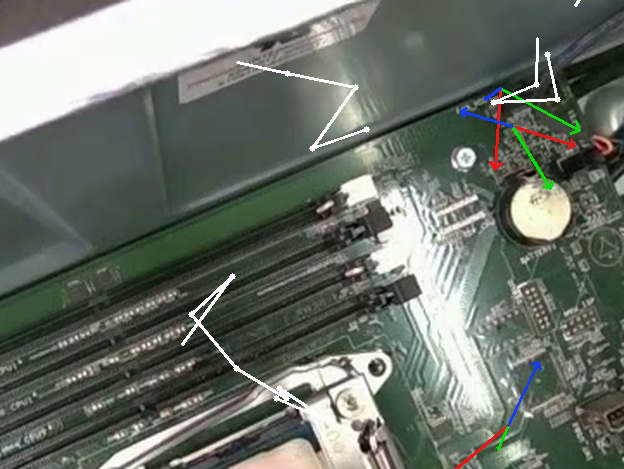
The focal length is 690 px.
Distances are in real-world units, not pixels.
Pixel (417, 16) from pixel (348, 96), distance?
About 3.4 cm, straight-line.
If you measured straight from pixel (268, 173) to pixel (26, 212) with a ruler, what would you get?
They're about 8.4 cm apart.
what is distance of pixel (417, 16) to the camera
The camera is 11.3 cm from pixel (417, 16).
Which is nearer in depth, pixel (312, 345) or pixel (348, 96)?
Pixel (348, 96) is nearer.
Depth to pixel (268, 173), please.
About 19.7 cm.
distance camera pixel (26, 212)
12.4 cm.
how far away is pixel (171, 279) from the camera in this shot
The depth is 19.4 cm.
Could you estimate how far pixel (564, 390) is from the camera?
21.6 cm or so.
